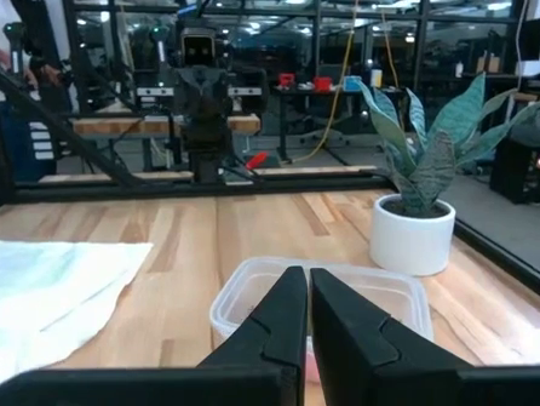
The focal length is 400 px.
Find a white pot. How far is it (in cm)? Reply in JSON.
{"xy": [408, 240], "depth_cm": 48.1}
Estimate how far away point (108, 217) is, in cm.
64.1
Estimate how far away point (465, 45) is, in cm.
453.4
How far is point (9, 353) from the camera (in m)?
0.32
